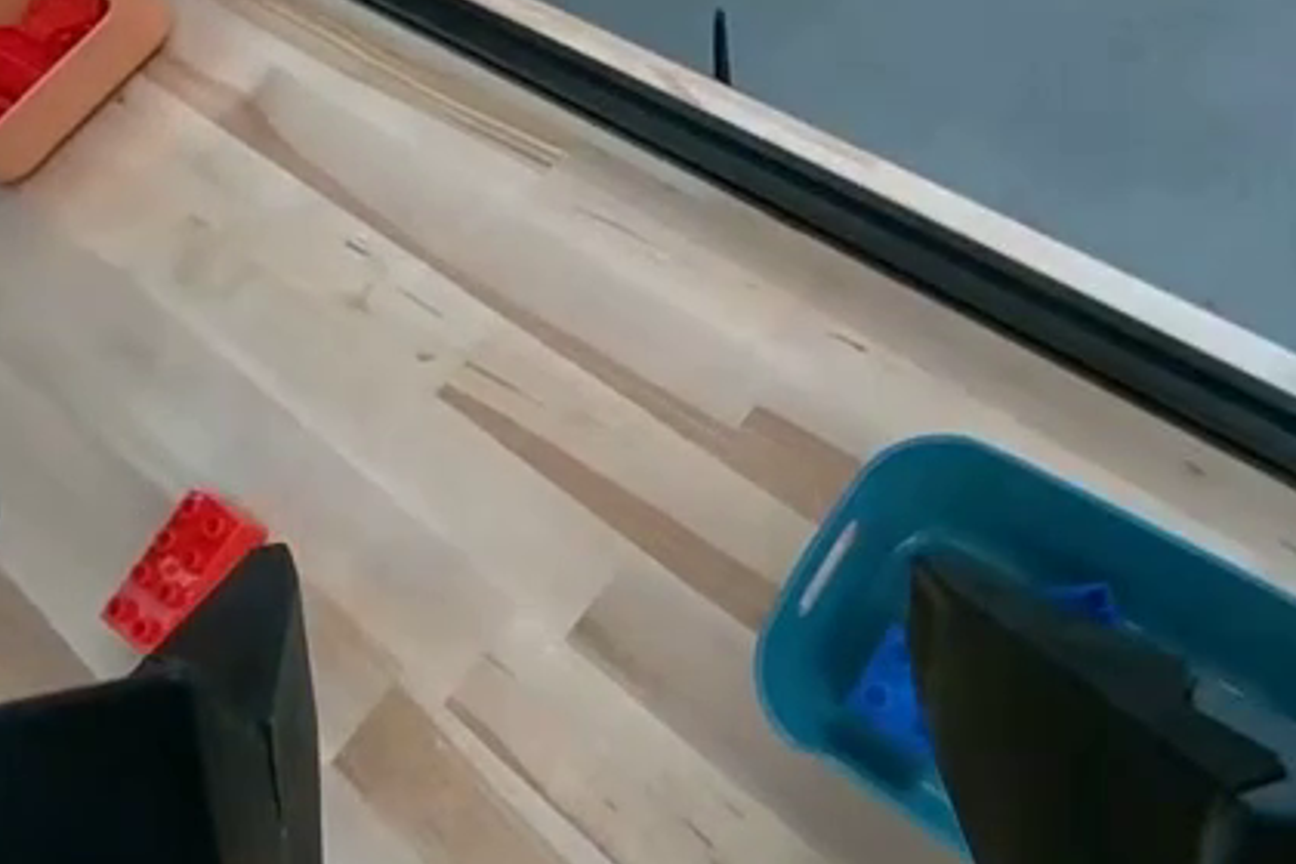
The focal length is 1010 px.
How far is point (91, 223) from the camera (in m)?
0.52
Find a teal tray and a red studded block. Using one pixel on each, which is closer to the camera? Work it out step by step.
Teal tray: at (945, 495), depth ~ 32.3 cm
Red studded block: at (214, 532), depth ~ 40.4 cm
Compare the depths: 32.3 < 40.4
Answer: teal tray
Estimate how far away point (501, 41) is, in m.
0.48
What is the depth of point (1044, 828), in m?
0.08
